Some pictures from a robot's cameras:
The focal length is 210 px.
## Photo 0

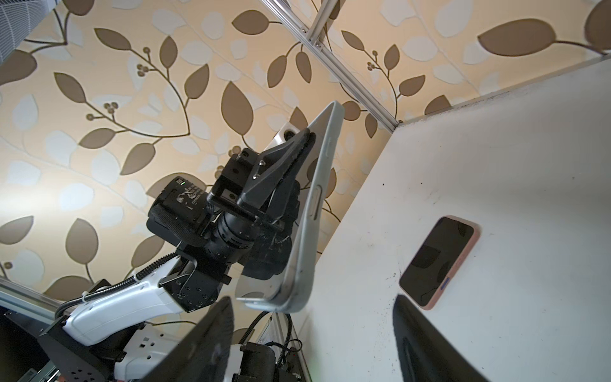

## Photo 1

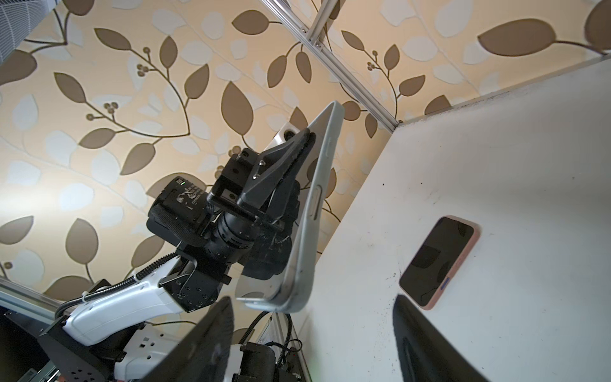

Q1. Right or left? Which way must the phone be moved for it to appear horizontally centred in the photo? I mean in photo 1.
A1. Left

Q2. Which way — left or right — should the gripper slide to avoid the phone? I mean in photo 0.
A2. Left

